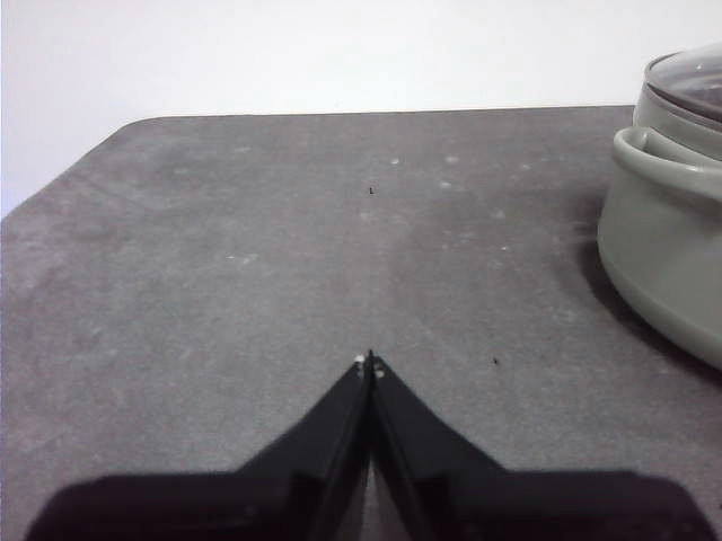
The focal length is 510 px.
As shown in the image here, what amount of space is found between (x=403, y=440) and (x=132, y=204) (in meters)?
0.471

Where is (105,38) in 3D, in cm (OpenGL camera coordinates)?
(-34.0, 30.0, -66.2)

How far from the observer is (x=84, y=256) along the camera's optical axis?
411 mm

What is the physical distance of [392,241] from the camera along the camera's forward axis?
0.421 metres

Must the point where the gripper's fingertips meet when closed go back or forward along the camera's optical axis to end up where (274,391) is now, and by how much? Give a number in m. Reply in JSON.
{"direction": "forward", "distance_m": 0.152}

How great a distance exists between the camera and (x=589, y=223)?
0.442 meters

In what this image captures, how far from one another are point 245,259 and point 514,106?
49.4 centimetres

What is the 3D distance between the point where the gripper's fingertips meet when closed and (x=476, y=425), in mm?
151

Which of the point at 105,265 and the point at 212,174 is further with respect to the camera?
the point at 212,174

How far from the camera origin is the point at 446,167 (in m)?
0.554

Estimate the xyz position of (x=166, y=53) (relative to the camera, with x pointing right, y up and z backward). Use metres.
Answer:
(-0.265, 0.285, -0.673)

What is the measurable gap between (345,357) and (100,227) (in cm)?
28.0

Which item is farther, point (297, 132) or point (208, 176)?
point (297, 132)

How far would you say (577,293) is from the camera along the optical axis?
35.6 centimetres

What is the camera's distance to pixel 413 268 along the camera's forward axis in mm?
386

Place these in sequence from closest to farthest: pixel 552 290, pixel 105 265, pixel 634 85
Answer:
pixel 552 290 < pixel 105 265 < pixel 634 85

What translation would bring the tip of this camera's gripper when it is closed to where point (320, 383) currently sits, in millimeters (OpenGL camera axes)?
(-27, -37, -156)

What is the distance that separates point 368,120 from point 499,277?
1.302ft

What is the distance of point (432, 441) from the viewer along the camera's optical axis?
0.088m

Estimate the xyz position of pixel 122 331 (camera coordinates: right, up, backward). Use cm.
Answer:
(-15.8, -3.9, -33.1)

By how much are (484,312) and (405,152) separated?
0.303m

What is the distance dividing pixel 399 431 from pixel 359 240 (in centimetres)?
33.7

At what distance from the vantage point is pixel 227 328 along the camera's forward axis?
33.1cm

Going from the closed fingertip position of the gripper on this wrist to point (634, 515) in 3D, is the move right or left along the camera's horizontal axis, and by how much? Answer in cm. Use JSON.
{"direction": "right", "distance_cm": 2.7}

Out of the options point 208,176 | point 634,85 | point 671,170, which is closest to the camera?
point 671,170

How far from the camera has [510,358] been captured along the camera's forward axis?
30.4 cm

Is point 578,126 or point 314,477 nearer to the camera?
point 314,477
